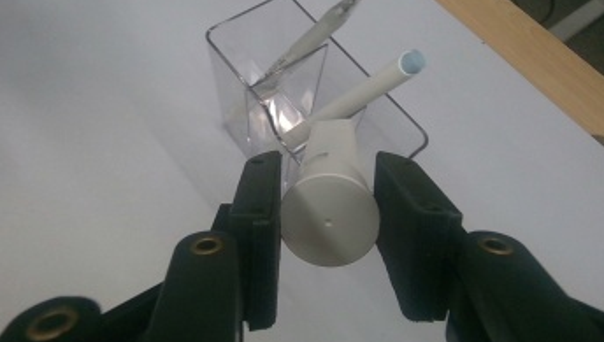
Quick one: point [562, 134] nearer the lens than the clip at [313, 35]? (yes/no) No.
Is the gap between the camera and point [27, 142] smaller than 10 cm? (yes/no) No.
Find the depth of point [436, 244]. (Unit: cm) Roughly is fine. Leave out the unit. 7
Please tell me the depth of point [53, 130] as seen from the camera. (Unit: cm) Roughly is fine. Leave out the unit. 28
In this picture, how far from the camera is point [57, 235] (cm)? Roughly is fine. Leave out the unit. 26
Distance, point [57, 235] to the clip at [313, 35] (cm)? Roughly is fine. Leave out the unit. 22
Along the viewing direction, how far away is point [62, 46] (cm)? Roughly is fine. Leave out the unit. 31
